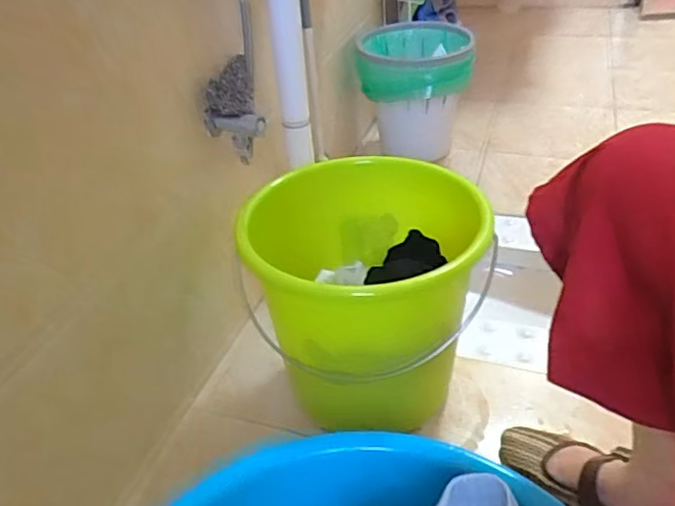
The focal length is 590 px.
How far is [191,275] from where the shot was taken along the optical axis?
0.87 m

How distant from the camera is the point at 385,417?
799mm

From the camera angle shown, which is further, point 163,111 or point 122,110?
point 163,111

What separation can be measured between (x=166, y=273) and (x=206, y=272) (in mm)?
117

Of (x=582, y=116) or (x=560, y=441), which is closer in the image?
(x=560, y=441)

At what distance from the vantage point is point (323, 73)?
1.29 metres

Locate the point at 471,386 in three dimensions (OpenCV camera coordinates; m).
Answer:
(0.200, 0.199, 0.887)

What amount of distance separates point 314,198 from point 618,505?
0.53 meters

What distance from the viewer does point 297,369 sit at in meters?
0.74

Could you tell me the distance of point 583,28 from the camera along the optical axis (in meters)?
2.05

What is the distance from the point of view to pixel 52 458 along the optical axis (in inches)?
25.31

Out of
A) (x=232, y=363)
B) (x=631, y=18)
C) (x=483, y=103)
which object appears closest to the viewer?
(x=232, y=363)

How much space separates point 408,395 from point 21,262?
46.7 centimetres

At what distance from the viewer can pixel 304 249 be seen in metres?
0.89

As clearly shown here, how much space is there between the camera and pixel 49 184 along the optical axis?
0.59 m

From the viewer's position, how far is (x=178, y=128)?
78.1 centimetres

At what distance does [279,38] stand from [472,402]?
62.4 centimetres

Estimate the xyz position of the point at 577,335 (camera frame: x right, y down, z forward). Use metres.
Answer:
(0.211, 0.072, 0.520)

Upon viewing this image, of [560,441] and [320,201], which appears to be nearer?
[560,441]

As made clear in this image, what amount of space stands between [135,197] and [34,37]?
0.21 meters

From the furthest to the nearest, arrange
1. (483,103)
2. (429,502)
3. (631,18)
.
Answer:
1. (631,18)
2. (483,103)
3. (429,502)

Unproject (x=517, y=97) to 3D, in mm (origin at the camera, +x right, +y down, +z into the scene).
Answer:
(496, -429, 1635)

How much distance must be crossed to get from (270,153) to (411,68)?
382 millimetres
